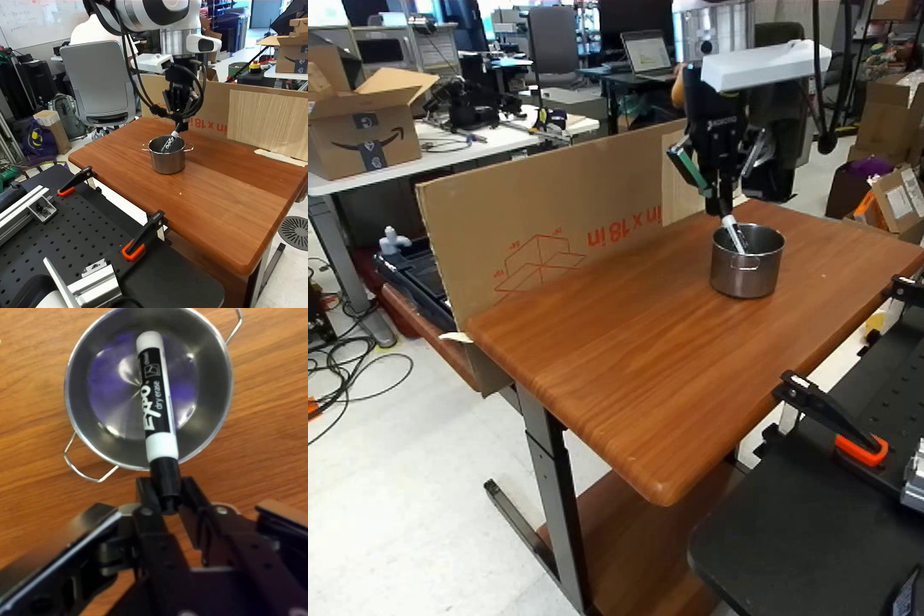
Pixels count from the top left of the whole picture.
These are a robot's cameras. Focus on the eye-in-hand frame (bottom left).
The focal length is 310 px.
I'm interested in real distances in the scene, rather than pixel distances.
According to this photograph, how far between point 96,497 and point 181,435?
0.315 ft

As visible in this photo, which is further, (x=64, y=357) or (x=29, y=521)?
(x=29, y=521)

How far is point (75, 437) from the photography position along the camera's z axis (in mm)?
256

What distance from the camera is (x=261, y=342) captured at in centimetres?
24.6

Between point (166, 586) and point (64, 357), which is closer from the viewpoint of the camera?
point (166, 586)

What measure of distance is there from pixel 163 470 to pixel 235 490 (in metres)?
0.129

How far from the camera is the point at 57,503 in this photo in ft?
0.883

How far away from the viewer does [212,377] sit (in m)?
0.209

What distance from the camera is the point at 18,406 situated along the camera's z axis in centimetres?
24.8

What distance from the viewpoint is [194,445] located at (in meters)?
0.210

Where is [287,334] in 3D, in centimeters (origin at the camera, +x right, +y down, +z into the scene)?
(9.7, -9.4, 24.5)

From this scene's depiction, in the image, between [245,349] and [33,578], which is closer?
[33,578]

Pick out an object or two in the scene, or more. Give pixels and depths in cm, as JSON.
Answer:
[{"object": "marker", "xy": [156, 394], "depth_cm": 18.1}, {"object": "pot", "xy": [76, 389], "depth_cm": 19.8}]

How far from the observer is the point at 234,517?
128 mm

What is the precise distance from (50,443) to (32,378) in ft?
0.179

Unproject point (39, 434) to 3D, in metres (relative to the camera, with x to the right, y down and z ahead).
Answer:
(-0.096, -0.023, 0.254)

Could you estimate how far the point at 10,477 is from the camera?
26.2 cm

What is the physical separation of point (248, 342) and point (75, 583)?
217 millimetres
